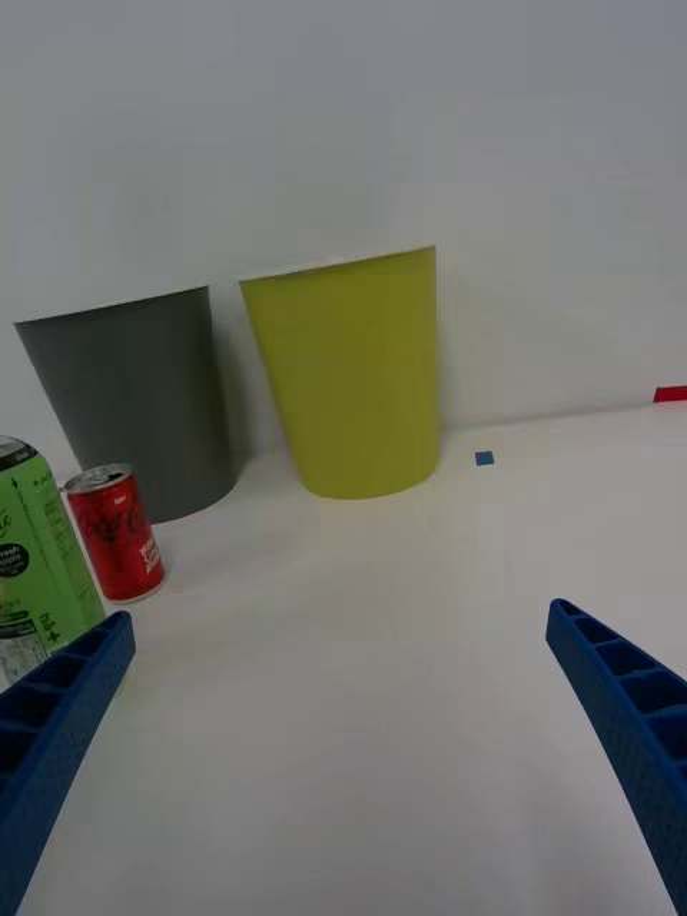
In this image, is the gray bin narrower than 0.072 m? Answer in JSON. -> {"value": false}
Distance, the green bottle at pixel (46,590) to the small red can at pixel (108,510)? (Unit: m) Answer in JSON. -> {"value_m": 0.121}
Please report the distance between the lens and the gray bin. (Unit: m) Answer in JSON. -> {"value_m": 0.544}
